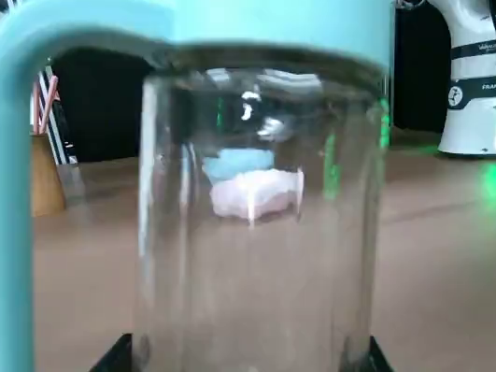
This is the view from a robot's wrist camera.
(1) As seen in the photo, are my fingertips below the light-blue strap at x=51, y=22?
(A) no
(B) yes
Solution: B
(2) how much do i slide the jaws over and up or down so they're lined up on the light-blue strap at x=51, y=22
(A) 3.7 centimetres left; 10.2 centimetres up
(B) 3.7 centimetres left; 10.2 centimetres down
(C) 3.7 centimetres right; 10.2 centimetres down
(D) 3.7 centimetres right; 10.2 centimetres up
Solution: A
